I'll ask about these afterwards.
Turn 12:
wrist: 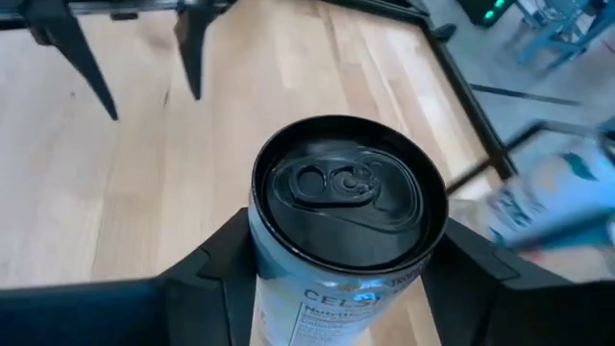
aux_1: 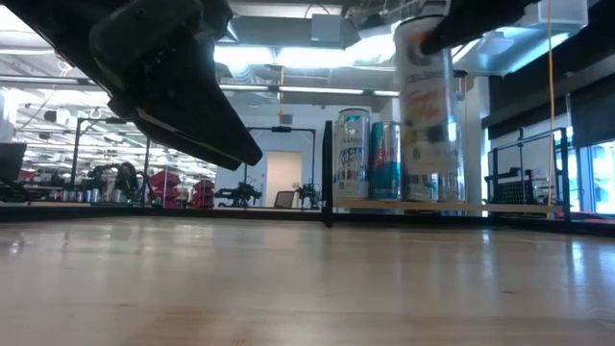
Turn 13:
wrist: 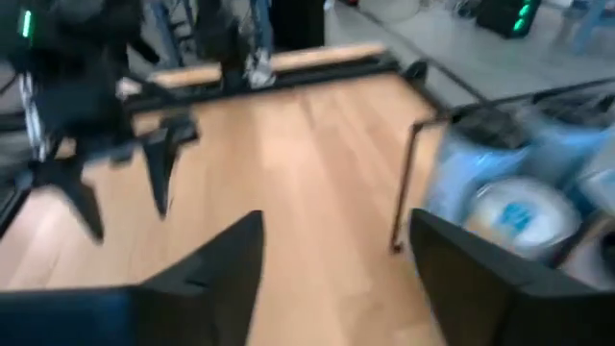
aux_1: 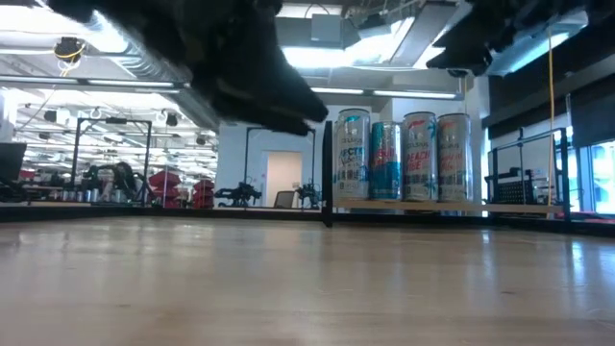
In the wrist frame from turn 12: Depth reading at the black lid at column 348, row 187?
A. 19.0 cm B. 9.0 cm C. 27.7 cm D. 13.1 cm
B
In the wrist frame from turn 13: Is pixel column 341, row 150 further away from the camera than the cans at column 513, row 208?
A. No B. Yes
B
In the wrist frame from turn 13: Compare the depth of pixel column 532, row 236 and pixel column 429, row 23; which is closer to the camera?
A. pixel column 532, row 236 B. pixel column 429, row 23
A
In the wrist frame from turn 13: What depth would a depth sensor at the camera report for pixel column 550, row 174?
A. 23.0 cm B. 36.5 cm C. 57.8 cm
A
